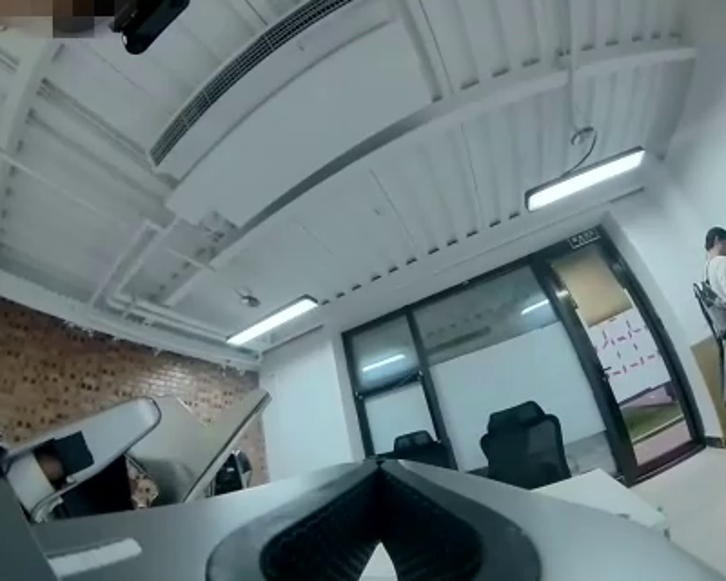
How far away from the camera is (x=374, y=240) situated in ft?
9.14

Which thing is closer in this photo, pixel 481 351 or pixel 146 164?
pixel 146 164

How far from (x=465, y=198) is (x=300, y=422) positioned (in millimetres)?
3141

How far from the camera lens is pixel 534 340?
2602 mm

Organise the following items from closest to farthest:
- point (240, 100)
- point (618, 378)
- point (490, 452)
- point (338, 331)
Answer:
point (240, 100), point (490, 452), point (618, 378), point (338, 331)

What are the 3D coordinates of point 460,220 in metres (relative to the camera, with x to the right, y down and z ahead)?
(0.991, -0.739, 2.736)

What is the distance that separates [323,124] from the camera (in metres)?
1.40

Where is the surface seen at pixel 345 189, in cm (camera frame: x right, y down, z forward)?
(-14.2, -81.4, 219.1)

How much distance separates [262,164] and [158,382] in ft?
8.54

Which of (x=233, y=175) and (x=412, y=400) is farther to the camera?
(x=412, y=400)

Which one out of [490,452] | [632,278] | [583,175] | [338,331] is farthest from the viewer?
[338,331]

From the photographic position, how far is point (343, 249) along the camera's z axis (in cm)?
281.3

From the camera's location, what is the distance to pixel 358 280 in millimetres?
3323

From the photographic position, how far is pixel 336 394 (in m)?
3.07

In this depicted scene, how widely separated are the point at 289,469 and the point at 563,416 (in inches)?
126.69

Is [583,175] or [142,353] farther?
[142,353]

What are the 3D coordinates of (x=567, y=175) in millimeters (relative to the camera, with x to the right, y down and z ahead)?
(1570, -954, 1794)

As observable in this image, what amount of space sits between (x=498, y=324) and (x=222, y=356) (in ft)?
11.15

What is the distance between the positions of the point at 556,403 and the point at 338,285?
276.1cm

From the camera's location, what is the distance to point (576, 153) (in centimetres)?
210.7

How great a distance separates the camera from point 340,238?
2672 millimetres

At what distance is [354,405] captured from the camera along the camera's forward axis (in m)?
3.18

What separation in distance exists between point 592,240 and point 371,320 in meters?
2.83
